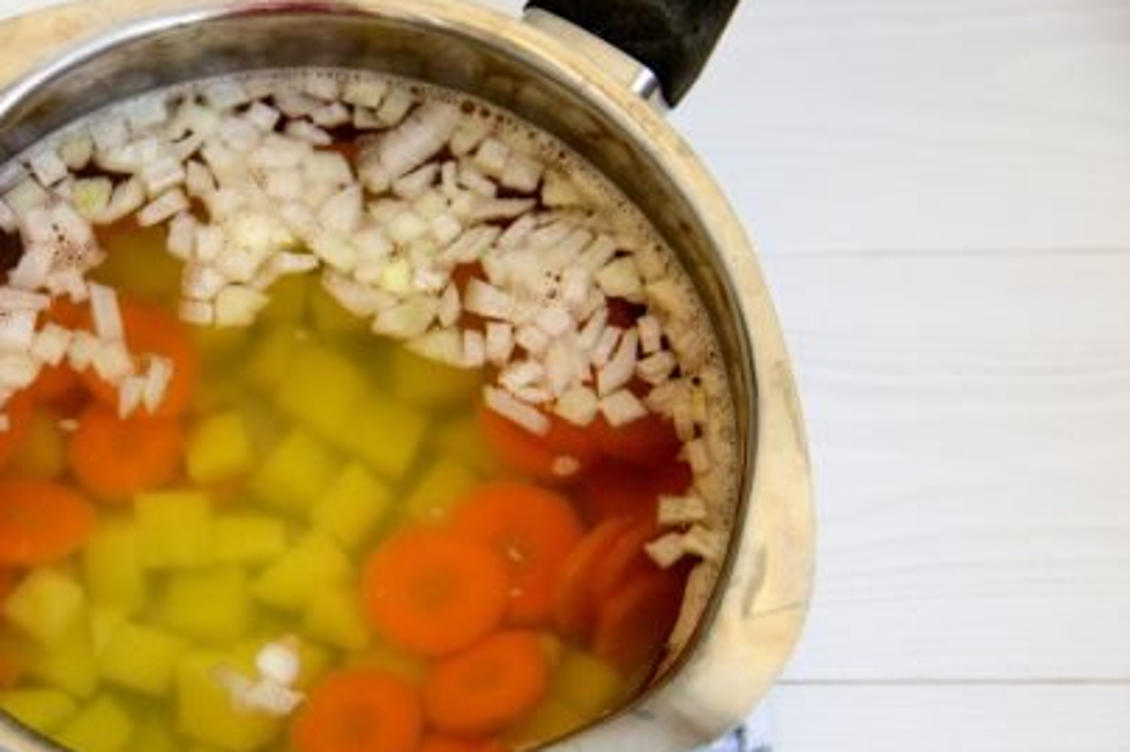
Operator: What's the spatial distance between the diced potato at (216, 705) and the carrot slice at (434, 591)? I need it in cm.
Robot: 4.8 cm
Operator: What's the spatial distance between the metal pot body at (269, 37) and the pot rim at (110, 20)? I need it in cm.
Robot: 3.6 cm
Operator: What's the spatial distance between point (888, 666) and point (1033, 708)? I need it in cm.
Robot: 3.1 cm
